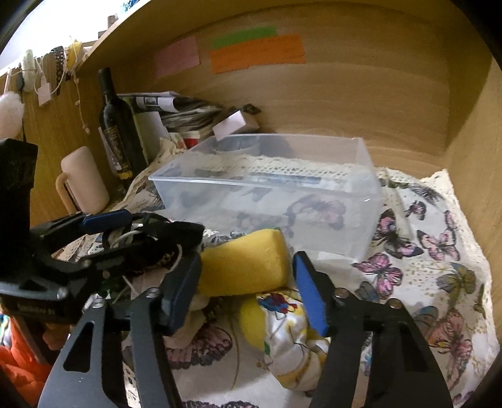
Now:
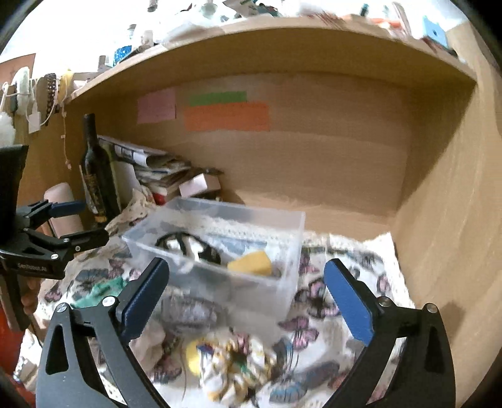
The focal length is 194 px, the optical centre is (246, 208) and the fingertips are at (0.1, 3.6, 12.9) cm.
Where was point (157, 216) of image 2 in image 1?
[191, 156]
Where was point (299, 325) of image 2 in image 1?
[379, 266]
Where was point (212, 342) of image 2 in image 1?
[282, 291]
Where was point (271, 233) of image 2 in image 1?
[324, 167]
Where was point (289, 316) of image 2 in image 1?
[365, 255]
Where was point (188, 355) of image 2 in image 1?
[243, 319]
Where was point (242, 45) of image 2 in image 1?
out of view
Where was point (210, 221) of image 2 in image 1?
[252, 160]
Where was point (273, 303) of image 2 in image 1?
[344, 240]
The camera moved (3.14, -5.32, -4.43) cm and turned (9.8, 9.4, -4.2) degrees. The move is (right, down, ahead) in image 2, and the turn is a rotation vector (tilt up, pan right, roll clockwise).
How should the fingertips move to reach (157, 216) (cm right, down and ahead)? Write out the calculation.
Same point in image 1: (191, 156)
Lens distortion: too large to triangulate
Depth by eye ≈ 31.5 cm
Right of the camera ≈ -15.7 cm
Down from the camera ≈ 1.4 cm
From the fingertips = (right, down, depth) - fingertips = (-15.7, 1.4, 31.5) - (0.1, 3.6, 12.9) = (-15.8, -2.2, 18.6) cm
If I closed now, would that point be between the fingertips? no
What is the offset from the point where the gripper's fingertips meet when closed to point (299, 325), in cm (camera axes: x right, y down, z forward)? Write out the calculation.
Same point in image 1: (379, 266)
Lens distortion: too large to triangulate
Depth by eye ≈ 19.4 cm
Right of the camera ≈ 6.2 cm
Down from the camera ≈ 14.0 cm
From the fingertips = (right, down, depth) - fingertips = (6.2, 14.0, 19.4) - (0.1, 3.6, 12.9) = (6.1, 10.4, 6.5) cm
If I closed now, would that point be between the fingertips? no
